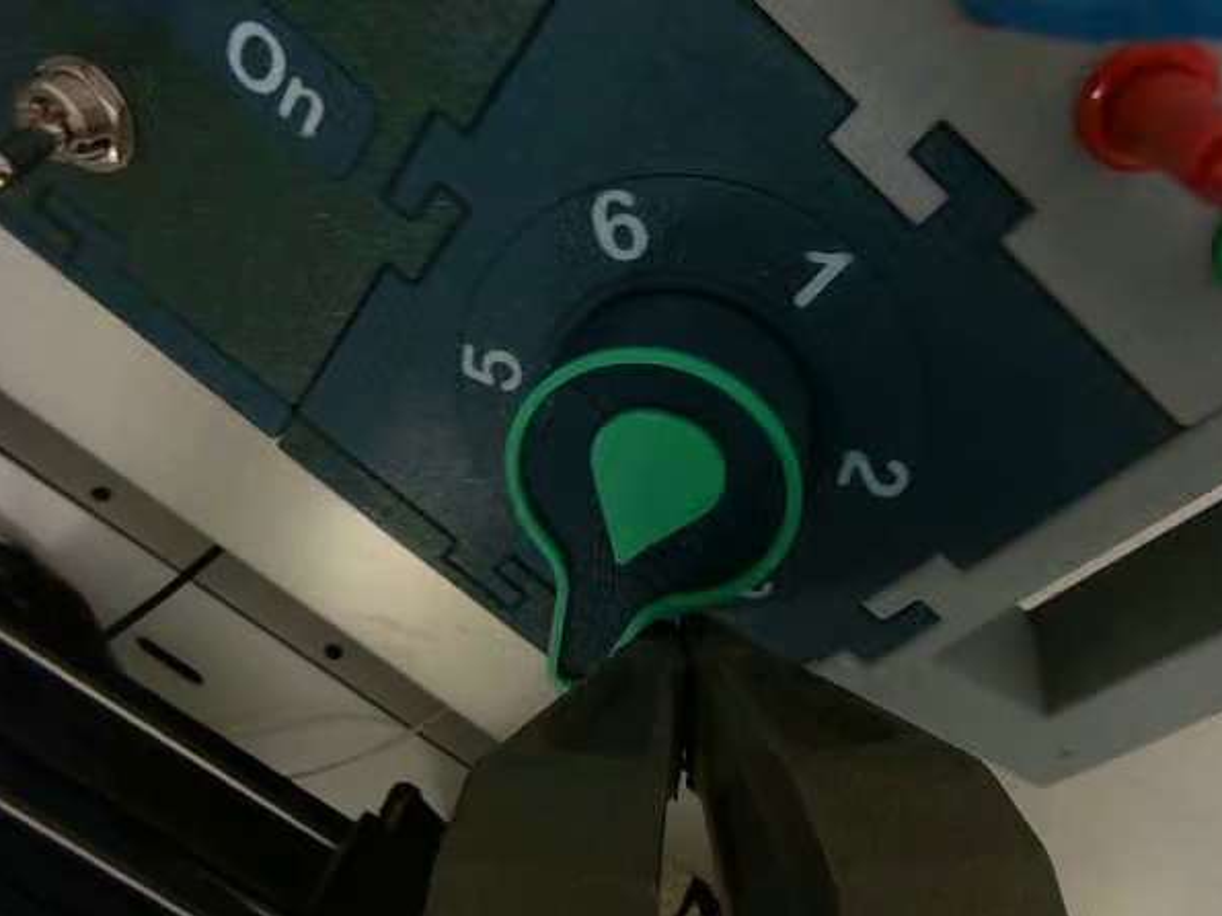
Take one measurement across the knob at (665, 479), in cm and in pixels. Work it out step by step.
Real size: about 4.6 cm
Edges: (620, 300), (699, 608)
Size in the image = sqrt((699 - 620)^2 + (608 - 300)^2) = 318 px
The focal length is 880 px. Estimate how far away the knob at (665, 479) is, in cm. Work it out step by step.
Depth = focal length * real size / size in the image = 880 * 4.6 / 318 = 12.7 cm
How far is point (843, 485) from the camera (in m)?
0.13
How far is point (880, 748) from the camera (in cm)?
8.7
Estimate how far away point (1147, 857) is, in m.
0.28
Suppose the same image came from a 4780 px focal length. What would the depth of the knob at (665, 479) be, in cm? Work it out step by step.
Depth = focal length * real size / size in the image = 4780 * 4.6 / 318 = 69.1 cm
